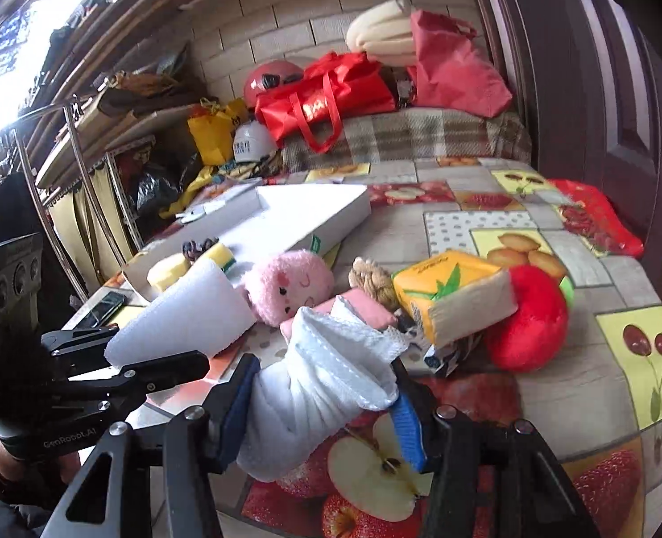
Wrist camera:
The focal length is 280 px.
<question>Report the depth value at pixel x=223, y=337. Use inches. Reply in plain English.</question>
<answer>Pixel x=223, y=337 appears at a camera distance of 6.0 inches.</answer>
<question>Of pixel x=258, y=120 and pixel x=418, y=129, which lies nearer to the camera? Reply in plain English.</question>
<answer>Of the two, pixel x=258, y=120 and pixel x=418, y=129, the one nearest the camera is pixel x=418, y=129.</answer>
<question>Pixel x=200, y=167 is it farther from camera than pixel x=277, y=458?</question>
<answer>yes</answer>
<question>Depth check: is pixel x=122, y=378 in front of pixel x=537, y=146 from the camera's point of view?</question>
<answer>yes</answer>
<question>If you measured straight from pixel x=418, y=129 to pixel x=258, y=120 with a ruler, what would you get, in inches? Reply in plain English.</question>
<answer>Pixel x=258, y=120 lies at a distance from pixel x=418, y=129 of about 19.9 inches.</answer>
